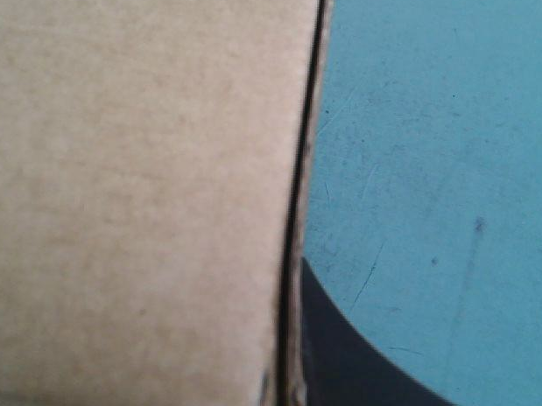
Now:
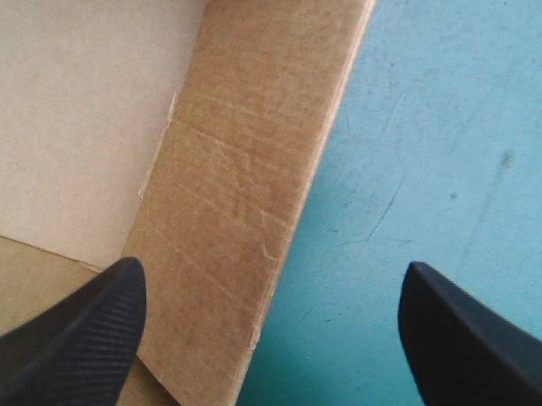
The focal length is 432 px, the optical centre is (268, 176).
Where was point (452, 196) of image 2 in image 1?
[433, 261]
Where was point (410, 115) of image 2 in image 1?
[383, 183]
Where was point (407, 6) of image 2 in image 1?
[372, 96]
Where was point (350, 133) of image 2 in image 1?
[329, 198]
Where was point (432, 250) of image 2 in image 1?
[421, 320]
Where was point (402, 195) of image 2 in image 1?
[383, 259]
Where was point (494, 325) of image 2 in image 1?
on the gripper
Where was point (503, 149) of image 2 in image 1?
[475, 216]
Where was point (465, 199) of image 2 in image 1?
[446, 264]
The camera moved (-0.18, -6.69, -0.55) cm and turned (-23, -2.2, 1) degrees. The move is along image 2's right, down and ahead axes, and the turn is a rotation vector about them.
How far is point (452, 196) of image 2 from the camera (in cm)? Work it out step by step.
In image 1: (433, 261)
Lens distortion: small
With the camera's turn undone = (433, 261) rotated by (23, 2.2, -1) degrees = (453, 82)
Disparity in y = 82 - 196 = -114 px
Pixels from centre = 82 - 176 = -94 px
Depth = (focal length * move down - pixels from centre * move ahead) / disparity = (432 * (-6.69) - (-94) * (-0.55)) / (-114) = (-2890.08 - 51.7) / (-114) = -2941.78 / (-114) = 25.8 cm
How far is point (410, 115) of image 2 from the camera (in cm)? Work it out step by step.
In image 1: (383, 183)
Lens distortion: small
With the camera's turn undone = (383, 183) rotated by (23, 2.2, -1) degrees = (410, -3)
Disparity in y = -3 - 115 = -118 px
Pixels from centre = -3 - 176 = -179 px
Depth = (focal length * move down - pixels from centre * move ahead) / disparity = (432 * (-6.69) - (-179) * (-0.55)) / (-118) = (-2890.08 - 98.45) / (-118) = -2988.53 / (-118) = 25.3 cm
